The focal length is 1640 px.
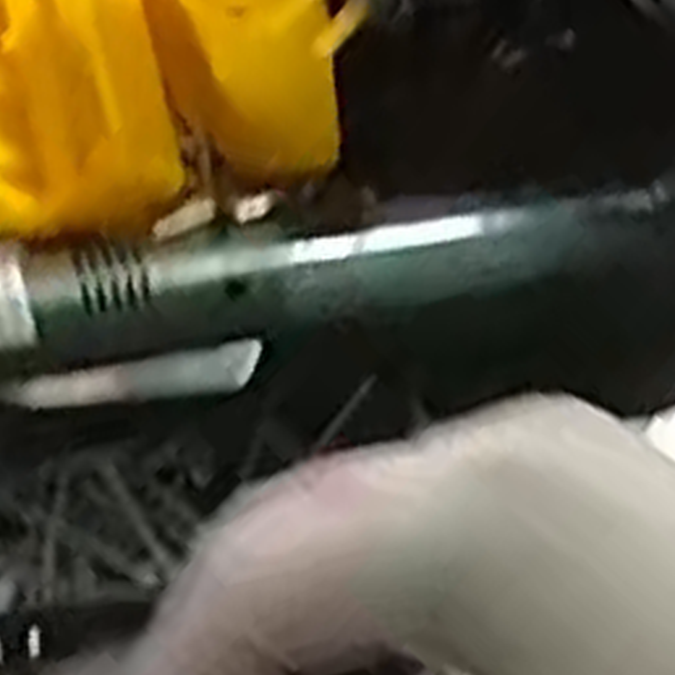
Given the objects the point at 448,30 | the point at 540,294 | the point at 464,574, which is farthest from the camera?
the point at 448,30

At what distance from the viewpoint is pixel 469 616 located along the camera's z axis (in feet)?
0.723

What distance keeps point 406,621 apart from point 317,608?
0.042 ft

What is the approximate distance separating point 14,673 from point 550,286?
156mm

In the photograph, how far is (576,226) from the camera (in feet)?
1.311

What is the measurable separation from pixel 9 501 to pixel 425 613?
0.620ft

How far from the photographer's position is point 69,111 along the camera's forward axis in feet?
1.361

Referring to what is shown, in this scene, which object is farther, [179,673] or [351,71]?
[351,71]

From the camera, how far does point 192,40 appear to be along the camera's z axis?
42.4 centimetres

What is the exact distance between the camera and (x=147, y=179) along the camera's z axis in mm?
398

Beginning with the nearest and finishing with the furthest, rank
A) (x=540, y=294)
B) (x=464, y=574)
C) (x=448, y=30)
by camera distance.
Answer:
(x=464, y=574)
(x=540, y=294)
(x=448, y=30)

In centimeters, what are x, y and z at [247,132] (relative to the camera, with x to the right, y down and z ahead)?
(-2.3, -5.2, 42.5)

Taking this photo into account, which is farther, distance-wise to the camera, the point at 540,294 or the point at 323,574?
the point at 540,294

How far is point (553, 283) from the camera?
40.0 cm

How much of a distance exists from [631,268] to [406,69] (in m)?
0.125

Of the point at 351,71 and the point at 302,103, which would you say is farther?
the point at 351,71

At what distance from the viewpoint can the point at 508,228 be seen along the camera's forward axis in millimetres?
398

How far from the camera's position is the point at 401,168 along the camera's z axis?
0.509m

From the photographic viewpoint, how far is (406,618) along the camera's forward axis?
0.223 m

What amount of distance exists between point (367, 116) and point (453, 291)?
122 mm

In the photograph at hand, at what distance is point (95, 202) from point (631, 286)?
131 millimetres

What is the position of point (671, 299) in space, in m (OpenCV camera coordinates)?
(0.084, -0.010, 0.407)

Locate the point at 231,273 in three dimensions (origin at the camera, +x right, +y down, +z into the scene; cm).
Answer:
(-2.4, -1.4, 37.6)
